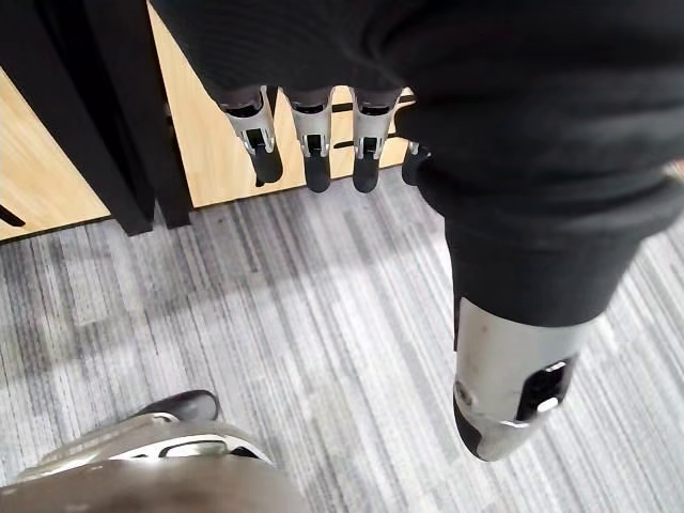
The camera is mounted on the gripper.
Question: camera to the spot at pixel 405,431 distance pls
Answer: The spot at pixel 405,431 lies at roughly 62.3 cm from the camera.

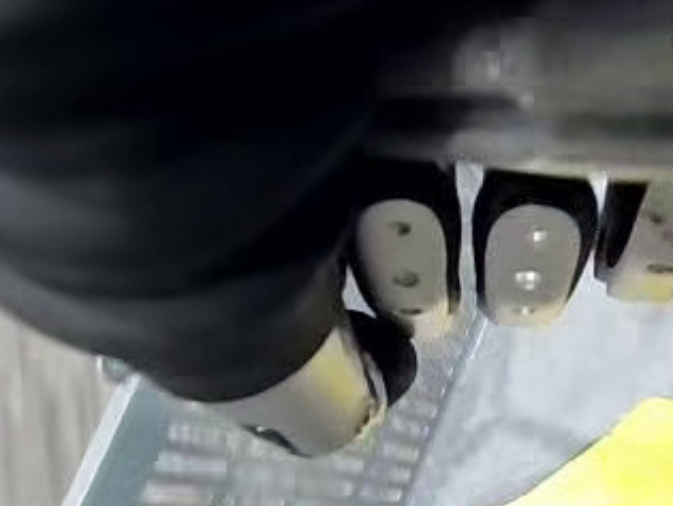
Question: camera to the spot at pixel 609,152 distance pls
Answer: The spot at pixel 609,152 lies at roughly 6.0 cm from the camera.

